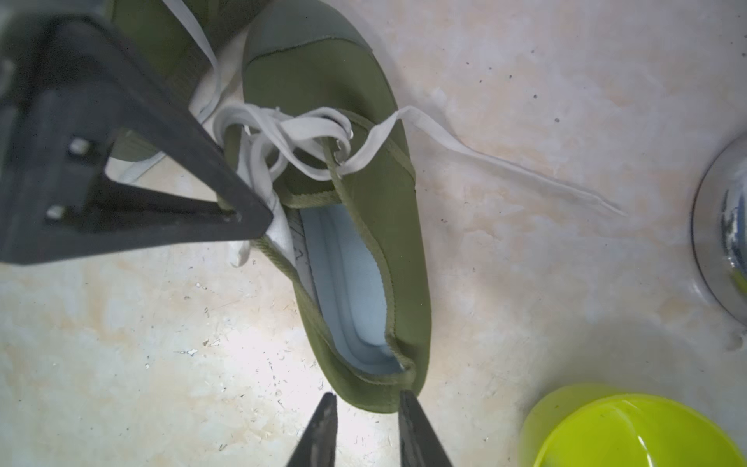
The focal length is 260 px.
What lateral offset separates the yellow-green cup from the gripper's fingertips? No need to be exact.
right 6 in
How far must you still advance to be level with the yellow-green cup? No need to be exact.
2 in
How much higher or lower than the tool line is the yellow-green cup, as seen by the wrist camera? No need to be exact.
down 4 in
